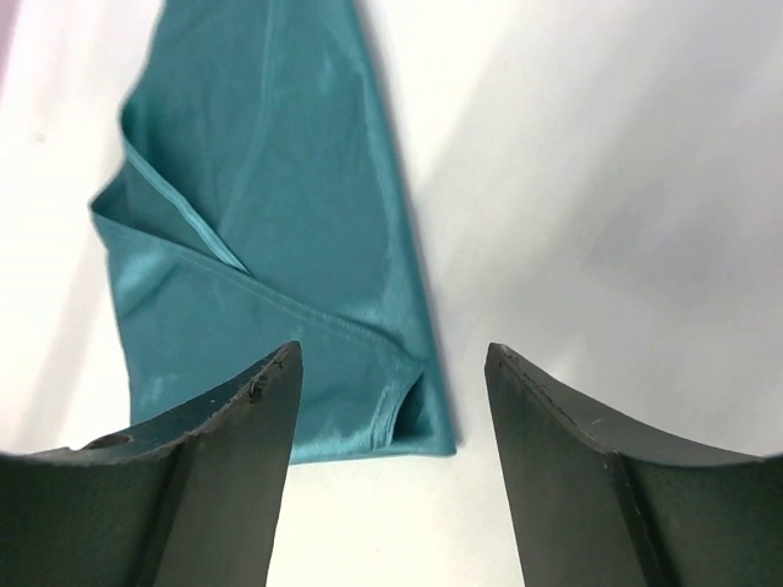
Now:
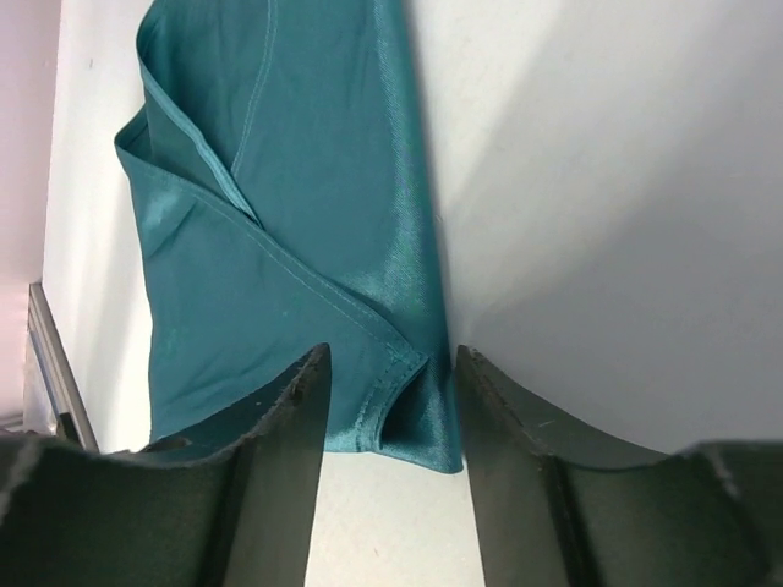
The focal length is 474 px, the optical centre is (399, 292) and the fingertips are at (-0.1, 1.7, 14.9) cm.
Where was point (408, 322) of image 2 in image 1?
[406, 338]
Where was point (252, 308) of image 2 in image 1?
[247, 349]
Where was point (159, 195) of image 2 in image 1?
[138, 256]
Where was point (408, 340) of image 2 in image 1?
[407, 352]
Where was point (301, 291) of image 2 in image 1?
[302, 326]
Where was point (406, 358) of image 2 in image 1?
[409, 366]
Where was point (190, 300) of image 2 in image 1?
[175, 350]
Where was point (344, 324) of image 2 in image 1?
[348, 347]
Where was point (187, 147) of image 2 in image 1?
[171, 212]
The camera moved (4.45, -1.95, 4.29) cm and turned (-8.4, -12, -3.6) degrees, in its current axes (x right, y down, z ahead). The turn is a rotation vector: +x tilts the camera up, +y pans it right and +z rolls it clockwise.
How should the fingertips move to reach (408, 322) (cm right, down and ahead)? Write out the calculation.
Match in image 1: (406, 338)
Lens distortion: small
With the camera's turn undone = (406, 338) rotated by (8.4, 12, 3.6) degrees = (506, 272)
Disparity in x = 506 − 408 = 98 px
Pixels from centre = 506 − 399 = 107 px
Depth = (focal length × move right − pixels from centre × move ahead) ÷ disparity = (474 × 4.45 − 107 × 4.29) ÷ 98 = (2109.3 − 459.03) ÷ 98 = 1650.27 ÷ 98 = 16.8 cm
Right of the camera = (x − centre x) × depth ÷ focal length = (408 − 399) × 16.8 ÷ 474 = 0.3 cm
Down from the camera = (y − centre y) × depth ÷ focal length = (322 − 292) × 16.8 ÷ 474 = 1.1 cm
From the fingertips = (right, down, depth) − fingertips = (0.3, 1.1, 16.8) − (-0.1, 1.7, 14.9) = (0.4, -0.6, 1.9) cm
Would the fingertips close on that exact spot? no
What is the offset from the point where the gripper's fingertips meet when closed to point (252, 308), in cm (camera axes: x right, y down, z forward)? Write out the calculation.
Match in image 1: (247, 349)
Lens distortion: small
With the camera's turn undone = (247, 349) rotated by (8.4, 12, 3.6) degrees = (351, 272)
Disparity in x = 351 − 252 = 99 px
Pixels from centre = 351 − 399 = -48 px
Depth = (focal length × move right − pixels from centre × move ahead) ÷ disparity = (474 × 4.45 − (-48) × 4.29) ÷ 99 = (2109.3 − (-205.92)) ÷ 99 = 2315.22 ÷ 99 = 23.4 cm
Right of the camera = (x − centre x) × depth ÷ focal length = (252 − 399) × 23.4 ÷ 474 = -7.3 cm
Down from the camera = (y − centre y) × depth ÷ focal length = (308 − 292) × 23.4 ÷ 474 = 0.8 cm
From the fingertips = (right, down, depth) − fingertips = (-7.3, 0.8, 23.4) − (-0.1, 1.7, 14.9) = (-7.2, -0.9, 8.5) cm
Would the fingertips close on that exact spot? no
